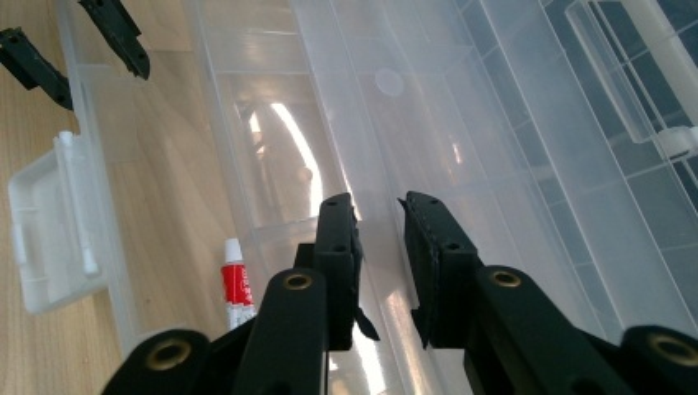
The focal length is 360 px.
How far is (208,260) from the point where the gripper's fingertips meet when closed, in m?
0.178

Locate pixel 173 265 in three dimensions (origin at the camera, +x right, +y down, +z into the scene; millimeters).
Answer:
(-117, 46, 239)

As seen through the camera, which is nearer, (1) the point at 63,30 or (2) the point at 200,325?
(1) the point at 63,30

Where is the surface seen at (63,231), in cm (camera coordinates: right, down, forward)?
(-13.4, 1.6, 16.7)

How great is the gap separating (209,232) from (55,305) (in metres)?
0.104

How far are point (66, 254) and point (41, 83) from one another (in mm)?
79

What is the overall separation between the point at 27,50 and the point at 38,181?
0.060 meters

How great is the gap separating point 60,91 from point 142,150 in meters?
0.088

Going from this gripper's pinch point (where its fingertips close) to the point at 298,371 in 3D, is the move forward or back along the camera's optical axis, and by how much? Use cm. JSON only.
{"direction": "back", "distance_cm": 6.3}

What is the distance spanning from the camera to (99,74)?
16.8 centimetres

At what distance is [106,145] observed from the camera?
24.6 centimetres

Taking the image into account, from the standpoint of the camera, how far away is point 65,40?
0.163 metres

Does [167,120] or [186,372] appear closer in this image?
[186,372]

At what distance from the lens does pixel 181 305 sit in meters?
0.233

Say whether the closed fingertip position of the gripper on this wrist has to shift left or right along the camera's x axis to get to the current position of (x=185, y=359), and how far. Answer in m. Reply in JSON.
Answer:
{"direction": "left", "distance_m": 0.034}

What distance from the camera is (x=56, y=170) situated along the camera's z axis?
0.167 meters

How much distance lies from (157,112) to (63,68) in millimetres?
65

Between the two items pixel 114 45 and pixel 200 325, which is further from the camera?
pixel 200 325

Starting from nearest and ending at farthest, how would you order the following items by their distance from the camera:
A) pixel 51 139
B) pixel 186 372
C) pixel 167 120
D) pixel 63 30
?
pixel 186 372, pixel 63 30, pixel 51 139, pixel 167 120

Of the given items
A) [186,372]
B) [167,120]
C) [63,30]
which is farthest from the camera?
[167,120]

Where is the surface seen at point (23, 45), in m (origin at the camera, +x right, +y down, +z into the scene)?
(-0.140, -0.066, 0.154)

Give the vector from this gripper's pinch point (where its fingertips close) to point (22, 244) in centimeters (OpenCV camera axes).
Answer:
(-16.0, 1.5, 5.3)

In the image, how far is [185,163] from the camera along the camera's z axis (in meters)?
0.265

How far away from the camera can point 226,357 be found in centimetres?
6.3

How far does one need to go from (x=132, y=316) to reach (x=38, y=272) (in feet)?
0.209

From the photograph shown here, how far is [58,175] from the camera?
167mm

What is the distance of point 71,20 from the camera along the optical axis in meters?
0.171
